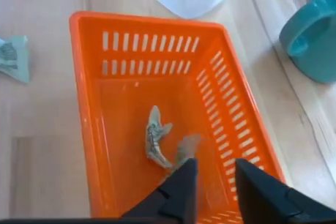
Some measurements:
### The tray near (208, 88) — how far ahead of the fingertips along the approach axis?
Roughly 0.114 meters.

